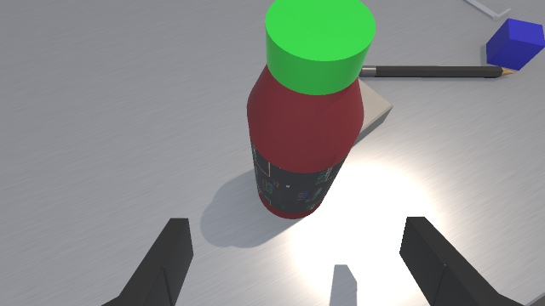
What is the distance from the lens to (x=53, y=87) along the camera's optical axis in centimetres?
22.7

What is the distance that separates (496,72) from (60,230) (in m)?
0.342

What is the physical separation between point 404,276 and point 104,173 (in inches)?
8.08

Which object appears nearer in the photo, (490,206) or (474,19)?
(490,206)

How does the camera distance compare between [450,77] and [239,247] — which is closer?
[239,247]

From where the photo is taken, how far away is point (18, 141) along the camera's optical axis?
0.666 feet

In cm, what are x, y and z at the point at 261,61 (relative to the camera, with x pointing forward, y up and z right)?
(24.0, 8.0, -1.0)

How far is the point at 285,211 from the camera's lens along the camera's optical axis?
0.161m

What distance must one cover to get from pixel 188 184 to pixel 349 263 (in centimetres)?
11.6

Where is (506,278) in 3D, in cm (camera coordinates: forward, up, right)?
(16.0, -7.4, 13.7)

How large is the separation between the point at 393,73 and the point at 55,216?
10.51 inches

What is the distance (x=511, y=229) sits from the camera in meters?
0.173

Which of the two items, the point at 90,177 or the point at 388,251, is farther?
the point at 90,177

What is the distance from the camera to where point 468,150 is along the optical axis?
199 millimetres

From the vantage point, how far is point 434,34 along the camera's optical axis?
10.10 inches

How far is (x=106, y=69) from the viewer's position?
236 millimetres

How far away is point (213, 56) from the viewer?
243 millimetres
